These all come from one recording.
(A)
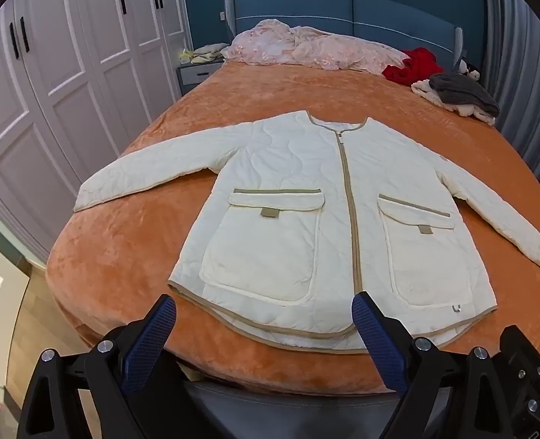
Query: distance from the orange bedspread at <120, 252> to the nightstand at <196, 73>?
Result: about 179.6 cm
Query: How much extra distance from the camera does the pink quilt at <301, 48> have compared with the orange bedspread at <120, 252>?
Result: about 77.1 cm
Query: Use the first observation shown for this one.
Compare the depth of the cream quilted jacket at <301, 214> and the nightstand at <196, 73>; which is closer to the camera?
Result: the cream quilted jacket
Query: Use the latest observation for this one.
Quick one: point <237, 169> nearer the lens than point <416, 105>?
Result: yes
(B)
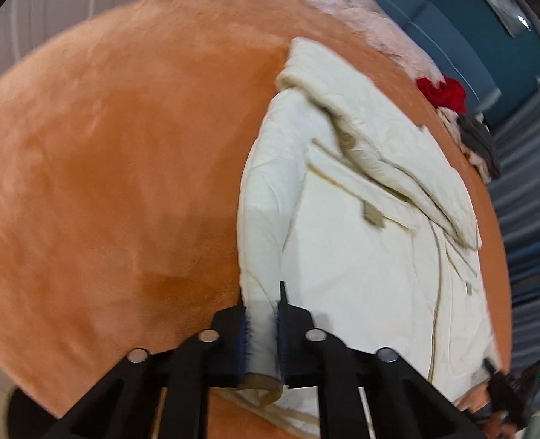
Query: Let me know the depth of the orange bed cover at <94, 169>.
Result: about 12.6 cm
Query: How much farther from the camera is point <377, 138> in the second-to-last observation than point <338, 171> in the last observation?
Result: 32.4 cm
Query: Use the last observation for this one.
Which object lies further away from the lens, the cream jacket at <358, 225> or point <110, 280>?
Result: the cream jacket at <358, 225>
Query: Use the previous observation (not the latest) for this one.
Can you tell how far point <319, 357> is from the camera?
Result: about 25.2 cm
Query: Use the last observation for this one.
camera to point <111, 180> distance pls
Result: about 13.0 cm
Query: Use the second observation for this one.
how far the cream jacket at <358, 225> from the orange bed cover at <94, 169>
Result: about 21.5 cm
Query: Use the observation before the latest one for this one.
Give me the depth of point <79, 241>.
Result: about 37.2 cm
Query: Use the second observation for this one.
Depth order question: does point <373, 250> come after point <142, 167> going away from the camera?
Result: yes
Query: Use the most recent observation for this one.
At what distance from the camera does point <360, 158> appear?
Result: about 22.1 cm
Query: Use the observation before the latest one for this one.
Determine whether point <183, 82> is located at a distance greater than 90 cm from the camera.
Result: yes
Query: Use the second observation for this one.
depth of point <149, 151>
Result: about 15.2 cm
